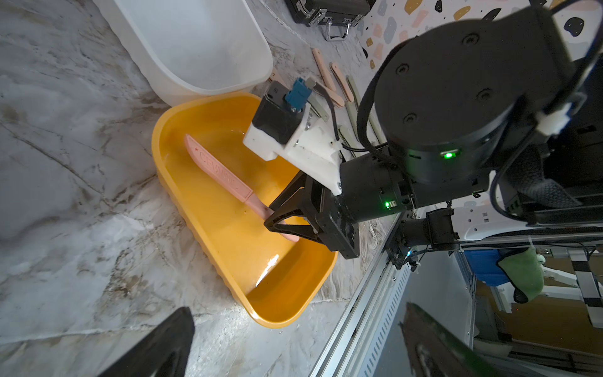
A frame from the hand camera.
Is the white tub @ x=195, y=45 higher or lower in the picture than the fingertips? Higher.
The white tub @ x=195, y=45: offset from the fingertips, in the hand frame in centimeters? 14.2 centimeters to the left / 13.1 centimeters up / 28.9 centimeters forward.
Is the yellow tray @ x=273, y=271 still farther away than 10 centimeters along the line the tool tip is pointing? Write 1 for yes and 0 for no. 1
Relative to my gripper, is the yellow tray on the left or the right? Left.
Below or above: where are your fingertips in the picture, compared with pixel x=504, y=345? Above.
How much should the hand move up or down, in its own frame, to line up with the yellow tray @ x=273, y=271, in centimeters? 13.2 centimeters down.
